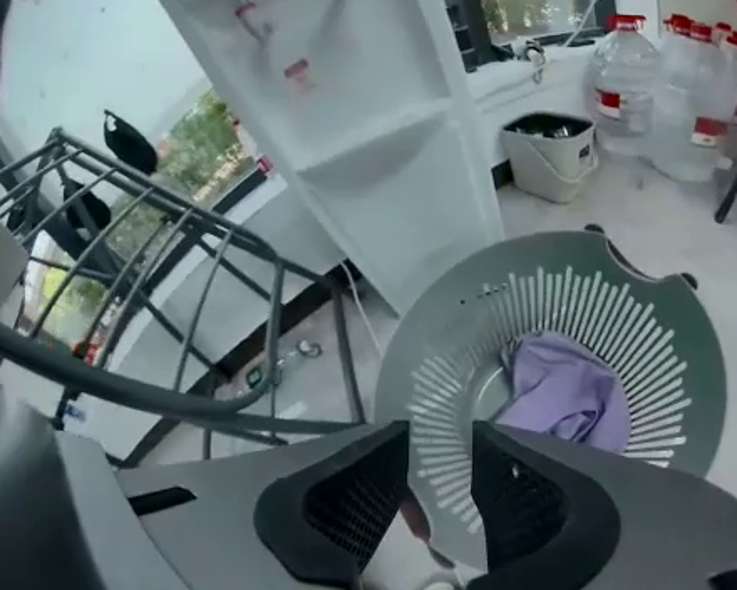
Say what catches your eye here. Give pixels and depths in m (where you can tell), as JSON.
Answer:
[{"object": "purple garment", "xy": [561, 386], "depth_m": 0.307}, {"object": "round grey slatted laundry basket", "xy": [677, 337]}]

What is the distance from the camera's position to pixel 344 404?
635 millimetres

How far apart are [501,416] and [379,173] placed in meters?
0.430

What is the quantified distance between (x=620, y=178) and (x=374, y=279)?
0.865m

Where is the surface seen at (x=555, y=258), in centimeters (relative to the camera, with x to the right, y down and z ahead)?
(23.7, -5.0, 26.4)

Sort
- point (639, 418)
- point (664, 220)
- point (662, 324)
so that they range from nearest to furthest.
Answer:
point (662, 324)
point (639, 418)
point (664, 220)

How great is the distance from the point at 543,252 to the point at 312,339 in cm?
74.2

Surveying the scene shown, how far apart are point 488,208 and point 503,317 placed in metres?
0.188

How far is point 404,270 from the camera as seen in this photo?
0.521 m

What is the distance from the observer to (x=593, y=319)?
0.268m

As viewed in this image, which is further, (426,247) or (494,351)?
(426,247)

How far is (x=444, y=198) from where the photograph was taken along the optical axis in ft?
1.235

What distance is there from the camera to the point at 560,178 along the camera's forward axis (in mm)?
527

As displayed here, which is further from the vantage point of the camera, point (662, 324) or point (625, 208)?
point (625, 208)

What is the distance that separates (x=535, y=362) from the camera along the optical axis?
0.346m

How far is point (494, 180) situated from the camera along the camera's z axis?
756 millimetres

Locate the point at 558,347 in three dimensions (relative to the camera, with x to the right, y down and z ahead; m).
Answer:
(0.304, 0.088, 0.327)

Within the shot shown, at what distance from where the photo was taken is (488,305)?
342mm
